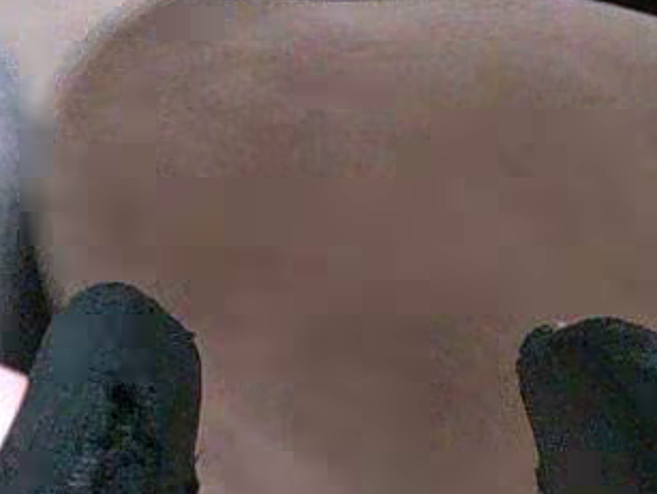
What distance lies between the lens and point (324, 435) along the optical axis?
355mm

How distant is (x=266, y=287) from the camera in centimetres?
40.3

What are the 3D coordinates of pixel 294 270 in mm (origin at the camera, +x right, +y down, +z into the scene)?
(-16, 11, 407)

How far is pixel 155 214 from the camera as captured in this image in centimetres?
44.6

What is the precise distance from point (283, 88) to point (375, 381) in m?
0.212

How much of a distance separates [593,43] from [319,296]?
0.315 meters

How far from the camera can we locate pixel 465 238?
16.42 inches

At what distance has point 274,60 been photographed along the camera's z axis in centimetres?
53.6

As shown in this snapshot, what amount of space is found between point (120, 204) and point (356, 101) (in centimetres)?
14.6

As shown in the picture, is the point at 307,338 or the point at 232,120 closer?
the point at 307,338

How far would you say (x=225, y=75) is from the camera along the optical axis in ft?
1.718

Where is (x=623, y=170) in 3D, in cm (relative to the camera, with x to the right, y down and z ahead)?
(15.6, -4.0, 46.6)

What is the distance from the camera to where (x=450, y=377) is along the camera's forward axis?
1.192ft

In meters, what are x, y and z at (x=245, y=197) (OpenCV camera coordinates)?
(-0.043, -0.025, 0.443)

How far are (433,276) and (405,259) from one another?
1.6 cm

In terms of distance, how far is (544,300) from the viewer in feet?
1.280

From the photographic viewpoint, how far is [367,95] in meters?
0.505

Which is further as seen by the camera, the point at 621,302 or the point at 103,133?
the point at 103,133

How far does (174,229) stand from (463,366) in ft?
0.533

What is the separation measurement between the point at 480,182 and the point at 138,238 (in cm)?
17.7
